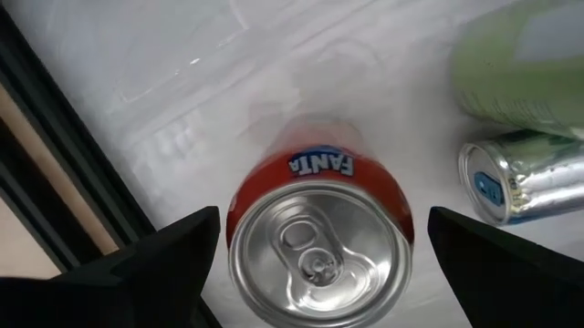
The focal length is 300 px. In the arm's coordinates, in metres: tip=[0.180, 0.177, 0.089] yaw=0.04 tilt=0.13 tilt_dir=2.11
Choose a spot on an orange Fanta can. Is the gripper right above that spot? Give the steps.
Orange Fanta can: at (318, 246)
Spot straight below the gripper: (322, 218)
Offset right in the picture ≈ -0.001 m
Offset up in the picture ≈ -0.001 m
Picture right, in the arm's axes = (cos(yaw), sin(yaw)) = (cos(0.04), sin(0.04)) = (0.999, 0.040)
Picture up, in the arm's axes = (-sin(yaw), cos(yaw)) = (-0.040, 0.999)
Move = offset right × picture right + offset up × picture up = -0.001 × (0.999, 0.040) + (-0.001) × (-0.040, 0.999) = (-0.001, -0.001) m
New position = tip + move = (0.180, 0.177) + (-0.001, -0.001) = (0.179, 0.176) m
Distance to move = √((-0.001)² + (-0.001)²) = 0.001 m
Lined up (within 0.02 m)? 0.001 < 0.02, so yes
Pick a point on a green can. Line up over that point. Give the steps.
Green can: at (520, 65)
Spot straight below the gripper: (322, 218)
Offset right in the picture ≈ 0.079 m
Offset up in the picture ≈ 0.057 m
Picture right, in the arm's axes = (cos(yaw), sin(yaw)) = (cos(0.04), sin(0.04)) = (0.999, 0.040)
Picture up, in the arm's axes = (-sin(yaw), cos(yaw)) = (-0.040, 0.999)
Move = offset right × picture right + offset up × picture up = 0.079 × (0.999, 0.040) + 0.057 × (-0.040, 0.999) = (0.077, 0.060) m
New position = tip + move = (0.180, 0.177) + (0.077, 0.060) = (0.257, 0.237) m
Distance to move = √(0.077² + 0.060²) = 0.098 m
Lined up already (within 0.02 m)? 0.098 ≥ 0.02, so no
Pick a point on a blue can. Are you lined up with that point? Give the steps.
Blue can: at (525, 182)
Spot straight below the gripper: (322, 218)
Offset right in the picture ≈ 0.108 m
Offset up in the picture ≈ 0.000 m
Picture right, in the arm's axes = (cos(yaw), sin(yaw)) = (cos(0.04), sin(0.04)) = (0.999, 0.040)
Picture up, in the arm's axes = (-sin(yaw), cos(yaw)) = (-0.040, 0.999)
Move = offset right × picture right + offset up × picture up = 0.108 × (0.999, 0.040) + 0.000 × (-0.040, 0.999) = (0.108, 0.004) m
New position = tip + move = (0.180, 0.177) + (0.108, 0.004) = (0.288, 0.181) m
Distance to move = √(0.108² + 0.004²) = 0.108 m
Lined up (within 0.02 m)? 0.108 ≥ 0.02, so no
